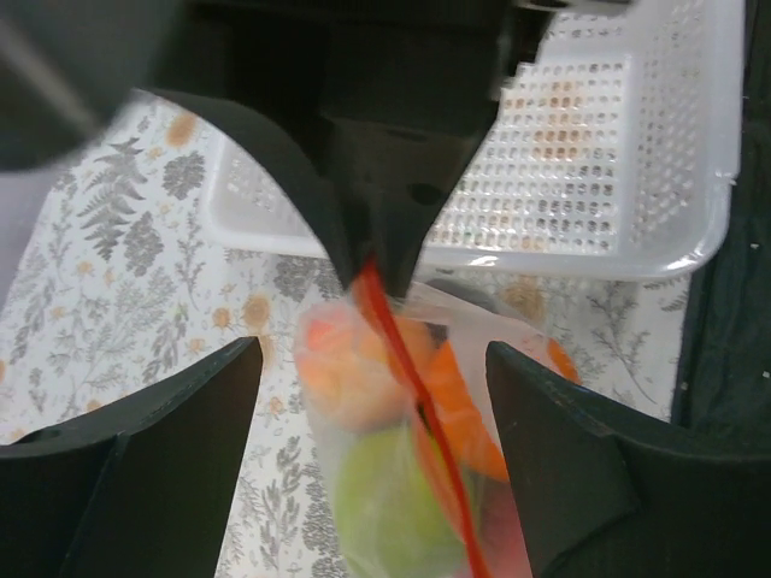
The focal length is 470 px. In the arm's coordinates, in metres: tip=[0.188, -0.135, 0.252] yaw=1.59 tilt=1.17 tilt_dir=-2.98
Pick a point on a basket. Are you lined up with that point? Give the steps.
Basket: at (600, 175)
Going straight down, the gripper lands at: (469, 394)
Error right in the picture ≈ 0.112 m
Error up in the picture ≈ 0.170 m
Picture right, in the arm's axes = (cos(yaw), sin(yaw)) = (cos(1.59), sin(1.59)) = (-0.019, 1.000)
Picture up, in the arm's axes = (-sin(yaw), cos(yaw)) = (-1.000, -0.019)
Move = error right × picture right + error up × picture up = 0.112 × (-0.019, 1.000) + 0.170 × (-1.000, -0.019) = (-0.172, 0.109) m
Target = tip + move = (0.188, -0.135) + (-0.172, 0.109) = (0.016, -0.026) m
Length of the move = √((-0.172)² + 0.109²) = 0.204 m
Lined up (within 0.02 m)? 0.204 ≥ 0.02, so no
